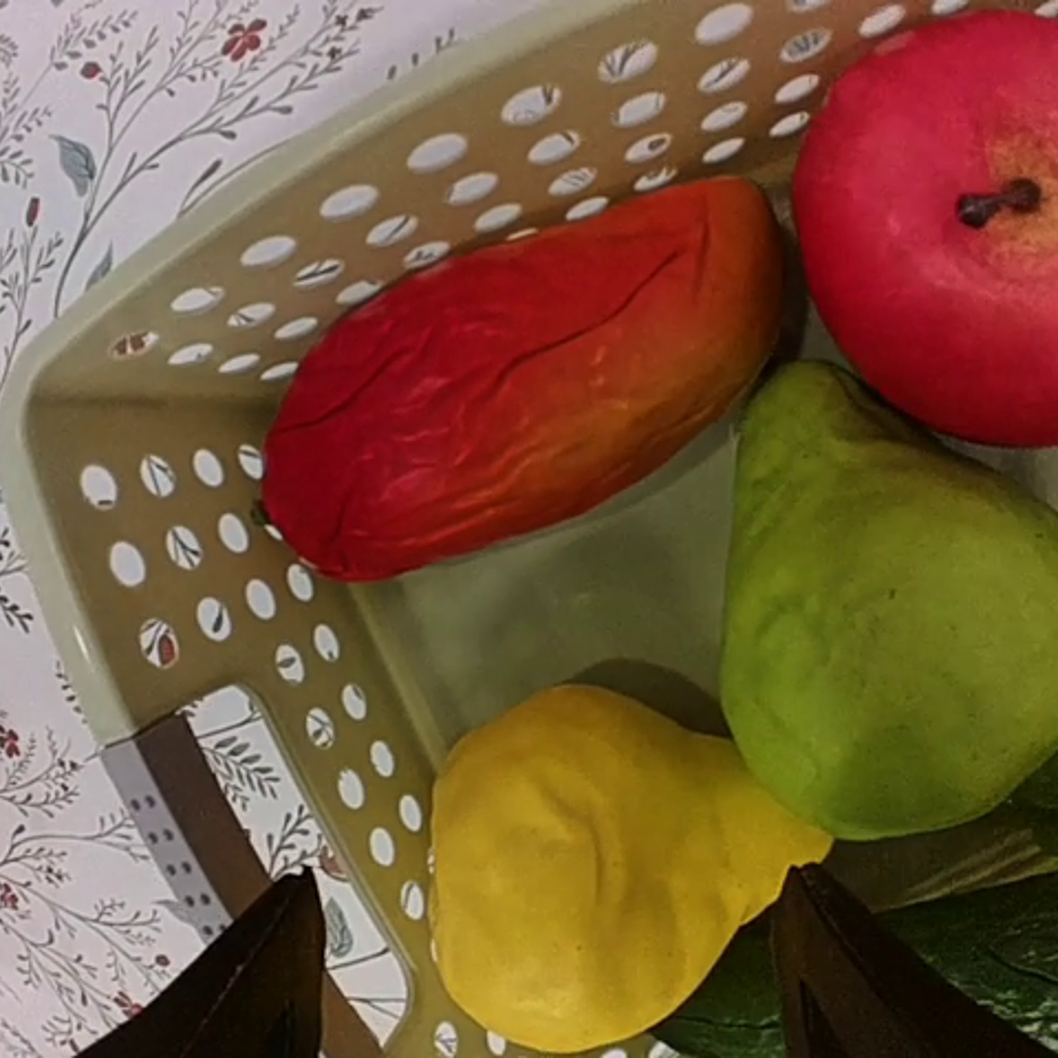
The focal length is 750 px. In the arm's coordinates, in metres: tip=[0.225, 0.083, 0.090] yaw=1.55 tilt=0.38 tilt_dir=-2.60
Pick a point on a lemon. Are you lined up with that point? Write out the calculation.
Lemon: at (580, 880)
Where the gripper would land: (578, 826)
Gap right in the picture ≈ 0.001 m
Gap up in the picture ≈ -0.009 m
Picture right, in the arm's axes = (cos(yaw), sin(yaw)) = (cos(1.55), sin(1.55)) = (0.021, 1.000)
Picture up, in the arm's axes = (-sin(yaw), cos(yaw)) = (-1.000, 0.021)
Move = gap right × picture right + gap up × picture up = 0.001 × (0.021, 1.000) + (-0.009) × (-1.000, 0.021) = (0.009, 0.001) m
New position = tip + move = (0.225, 0.083) + (0.009, 0.001) = (0.234, 0.084) m
Length of the move = √(0.009² + 0.001²) = 0.009 m
Lined up (within 0.02 m)? 0.009 < 0.02, so yes
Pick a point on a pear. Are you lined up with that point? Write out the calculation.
Pear: at (887, 618)
Where the gripper would land: (578, 826)
Gap right in the picture ≈ 0.045 m
Gap up in the picture ≈ 0.037 m
Picture right, in the arm's axes = (cos(yaw), sin(yaw)) = (cos(1.55), sin(1.55)) = (0.021, 1.000)
Picture up, in the arm's axes = (-sin(yaw), cos(yaw)) = (-1.000, 0.021)
Move = gap right × picture right + gap up × picture up = 0.045 × (0.021, 1.000) + 0.037 × (-1.000, 0.021) = (-0.036, 0.046) m
New position = tip + move = (0.225, 0.083) + (-0.036, 0.046) = (0.189, 0.129) m
Length of the move = √((-0.036)² + 0.046²) = 0.058 m
Lined up (within 0.02 m)? 0.058 ≥ 0.02, so no
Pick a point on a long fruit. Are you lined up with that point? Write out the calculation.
Long fruit: at (514, 375)
Where the gripper would land: (578, 826)
Gap right in the picture ≈ -0.011 m
Gap up in the picture ≈ 0.073 m
Picture right, in the arm's axes = (cos(yaw), sin(yaw)) = (cos(1.55), sin(1.55)) = (0.021, 1.000)
Picture up, in the arm's axes = (-sin(yaw), cos(yaw)) = (-1.000, 0.021)
Move = gap right × picture right + gap up × picture up = -0.011 × (0.021, 1.000) + 0.073 × (-1.000, 0.021) = (-0.073, -0.009) m
New position = tip + move = (0.225, 0.083) + (-0.073, -0.009) = (0.152, 0.074) m
Length of the move = √((-0.073)² + (-0.009)²) = 0.074 m
Lined up (within 0.02 m)? 0.074 ≥ 0.02, so no
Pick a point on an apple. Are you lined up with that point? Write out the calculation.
Apple: at (999, 221)
Where the gripper would land: (578, 826)
Gap right in the picture ≈ 0.063 m
Gap up in the picture ≈ 0.093 m
Picture right, in the arm's axes = (cos(yaw), sin(yaw)) = (cos(1.55), sin(1.55)) = (0.021, 1.000)
Picture up, in the arm's axes = (-sin(yaw), cos(yaw)) = (-1.000, 0.021)
Move = gap right × picture right + gap up × picture up = 0.063 × (0.021, 1.000) + 0.093 × (-1.000, 0.021) = (-0.092, 0.065) m
New position = tip + move = (0.225, 0.083) + (-0.092, 0.065) = (0.133, 0.148) m
Length of the move = √((-0.092)² + 0.065²) = 0.113 m
Lined up (within 0.02 m)? 0.113 ≥ 0.02, so no
